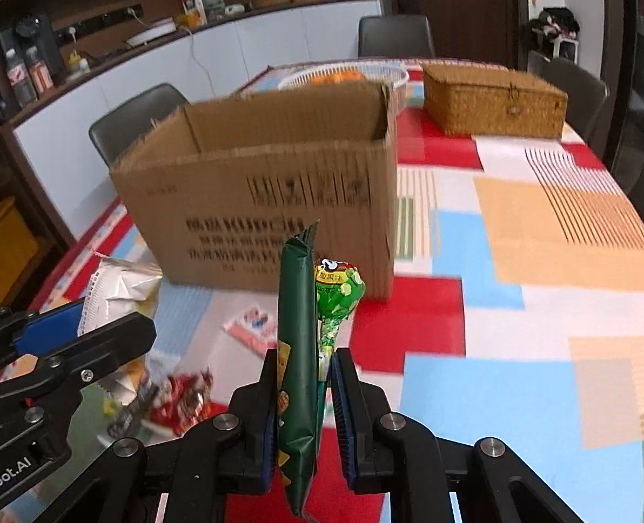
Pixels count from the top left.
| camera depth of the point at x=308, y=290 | 91mm |
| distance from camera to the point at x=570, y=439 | 170mm |
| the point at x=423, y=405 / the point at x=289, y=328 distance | 178mm |
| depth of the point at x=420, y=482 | 54mm |
